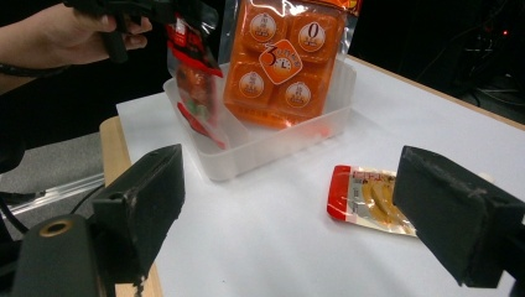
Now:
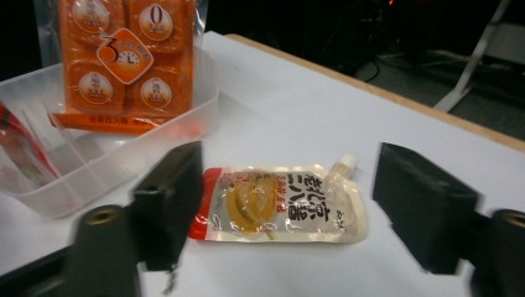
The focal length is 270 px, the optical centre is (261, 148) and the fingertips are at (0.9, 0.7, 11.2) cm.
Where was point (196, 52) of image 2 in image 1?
[337, 64]
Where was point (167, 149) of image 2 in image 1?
[303, 143]
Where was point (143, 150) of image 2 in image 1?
[285, 141]
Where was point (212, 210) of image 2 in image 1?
[350, 199]
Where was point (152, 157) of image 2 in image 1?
[291, 148]
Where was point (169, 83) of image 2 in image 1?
[310, 88]
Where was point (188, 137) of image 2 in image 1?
[320, 137]
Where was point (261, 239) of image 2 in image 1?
[397, 231]
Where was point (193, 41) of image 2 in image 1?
[337, 55]
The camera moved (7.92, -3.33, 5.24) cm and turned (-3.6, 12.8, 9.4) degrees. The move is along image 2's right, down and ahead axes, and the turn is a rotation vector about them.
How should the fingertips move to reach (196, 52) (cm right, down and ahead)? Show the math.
Match in image 1: (337, 64)
Lens distortion: small
Corrected for the turn = (337, 64) rotated by (3.6, -12.8, -9.4) degrees = (260, 42)
Disparity in x = 260 − 196 = 64 px
Pixels from centre = 260 − 261 = -1 px
Depth = (focal length × move right − pixels from centre × move ahead) / disparity = (270 × 7.92 − (-1) × 5.24) / 64 = (2138.4 − (-5.24)) / 64 = 2143.64 / 64 = 33.5 cm
Right of the camera = (x − centre x) × depth / focal length = (196 − 261) × 33.5 / 270 = -8.1 cm
Down from the camera = (y − centre y) × depth / focal length = (52 − 148) × 33.5 / 270 = -11.9 cm
From the fingertips = (right, down, depth) − fingertips = (-8.1, -11.9, 33.5) − (0.9, 0.7, 11.2) = (-9.0, -12.6, 22.3) cm
Would closing now pinch that exact spot? no
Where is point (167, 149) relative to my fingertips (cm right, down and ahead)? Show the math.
Match in image 1: (303, 143)
Lens distortion: small
Corrected for the turn = (303, 143) rotated by (3.6, -12.8, -9.4) degrees = (240, 124)
Disparity in x = 240 − 167 = 73 px
Pixels from centre = 240 − 261 = -21 px
Depth = (focal length × move right − pixels from centre × move ahead) / disparity = (270 × 7.92 − (-21) × 5.24) / 73 = (2138.4 − (-110.04)) / 73 = 2248.44 / 73 = 30.8 cm
Right of the camera = (x − centre x) × depth / focal length = (167 − 261) × 30.8 / 270 = -10.7 cm
Down from the camera = (y − centre y) × depth / focal length = (149 − 148) × 30.8 / 270 = 0.1 cm
From the fingertips = (right, down, depth) − fingertips = (-10.7, 0.1, 30.8) − (0.9, 0.7, 11.2) = (-11.6, -0.6, 19.6) cm
Would closing now pinch that exact spot? no
